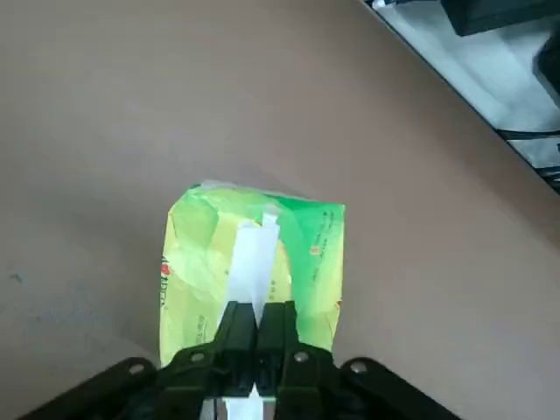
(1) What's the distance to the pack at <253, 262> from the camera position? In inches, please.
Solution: 6.1 in or so.
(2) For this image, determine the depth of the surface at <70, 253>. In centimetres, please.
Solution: The camera is 23.0 cm from the surface at <70, 253>.
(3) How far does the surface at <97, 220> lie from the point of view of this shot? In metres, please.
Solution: 0.233 m, roughly.
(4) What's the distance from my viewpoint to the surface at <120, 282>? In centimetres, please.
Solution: It's roughly 23.7 cm from the lens.
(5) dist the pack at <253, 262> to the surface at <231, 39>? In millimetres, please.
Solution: Somewhere around 181 mm.
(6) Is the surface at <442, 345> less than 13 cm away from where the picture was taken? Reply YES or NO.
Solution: NO
